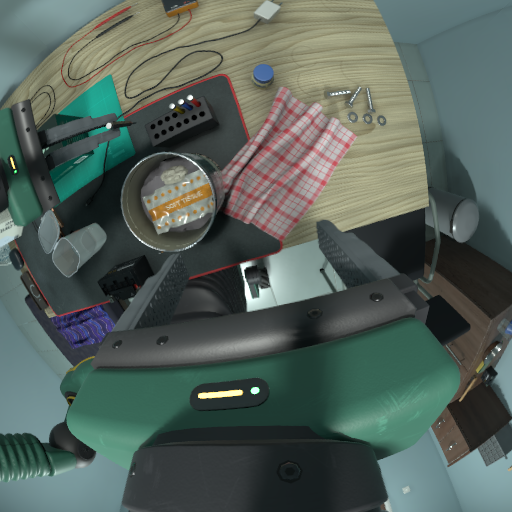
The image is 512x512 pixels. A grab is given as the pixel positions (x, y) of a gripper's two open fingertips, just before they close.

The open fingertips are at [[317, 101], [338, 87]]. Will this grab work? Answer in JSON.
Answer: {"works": false, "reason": "slips"}

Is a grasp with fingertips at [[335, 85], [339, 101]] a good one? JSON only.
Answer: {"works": true}

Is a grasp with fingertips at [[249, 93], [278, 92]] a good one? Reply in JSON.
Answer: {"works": false, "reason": "slips"}

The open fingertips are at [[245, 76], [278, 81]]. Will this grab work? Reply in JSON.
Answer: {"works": true}

